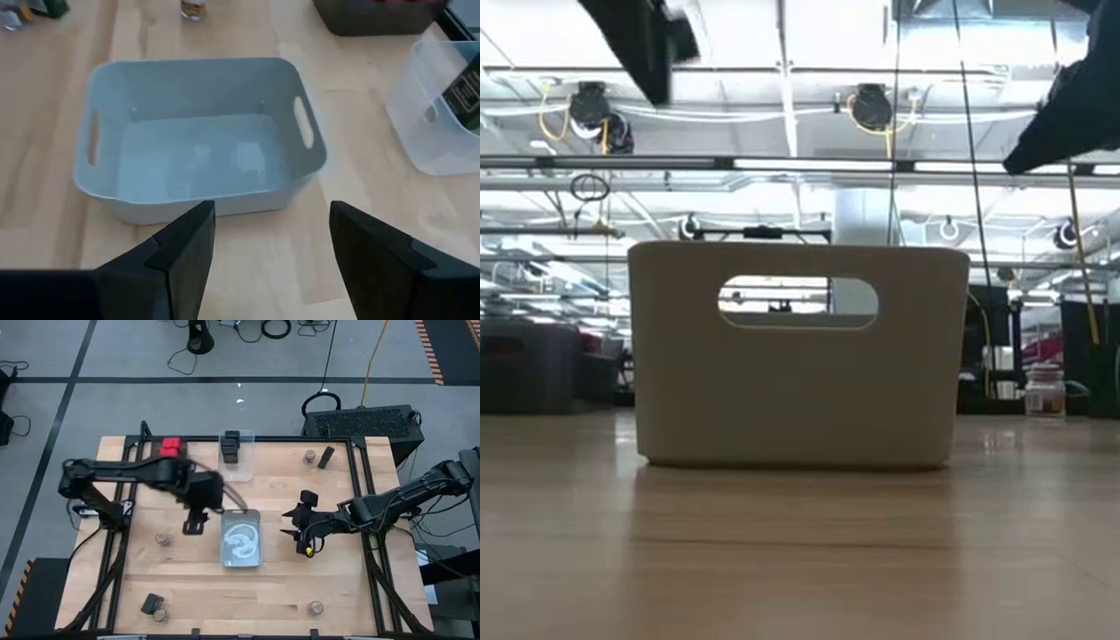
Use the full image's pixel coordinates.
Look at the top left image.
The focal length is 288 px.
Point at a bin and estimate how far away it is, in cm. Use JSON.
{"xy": [199, 133], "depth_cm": 32.7}
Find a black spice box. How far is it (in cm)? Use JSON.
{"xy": [478, 84], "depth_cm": 32.5}
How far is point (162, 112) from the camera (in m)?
0.324
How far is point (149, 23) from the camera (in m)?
0.424
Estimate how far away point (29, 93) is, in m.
0.336
